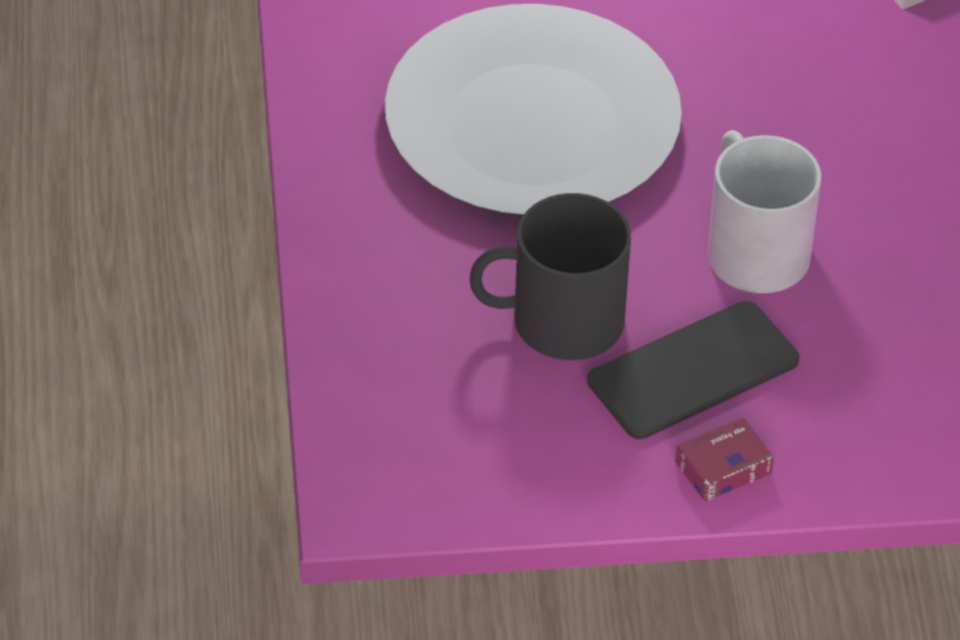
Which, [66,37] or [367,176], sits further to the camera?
[66,37]

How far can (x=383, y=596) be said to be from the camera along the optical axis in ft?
11.862

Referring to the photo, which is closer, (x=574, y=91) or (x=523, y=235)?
(x=523, y=235)

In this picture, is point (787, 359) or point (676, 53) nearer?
point (787, 359)

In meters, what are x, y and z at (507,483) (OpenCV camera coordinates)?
(0.021, 0.125, 2.757)

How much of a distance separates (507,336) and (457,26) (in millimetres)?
331

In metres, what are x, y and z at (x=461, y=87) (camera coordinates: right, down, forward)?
(-0.016, -0.195, 3.032)

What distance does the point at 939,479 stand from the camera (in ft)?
9.080

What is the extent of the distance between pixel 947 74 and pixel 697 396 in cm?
43.3

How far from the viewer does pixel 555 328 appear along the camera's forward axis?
281.5cm

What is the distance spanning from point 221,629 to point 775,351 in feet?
3.068

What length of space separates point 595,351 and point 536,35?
35.0 centimetres

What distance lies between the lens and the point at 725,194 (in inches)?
111.51

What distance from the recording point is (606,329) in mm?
2827

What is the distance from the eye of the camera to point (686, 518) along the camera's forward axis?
273.8 cm

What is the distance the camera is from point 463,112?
3.013 m

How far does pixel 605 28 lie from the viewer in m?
3.057
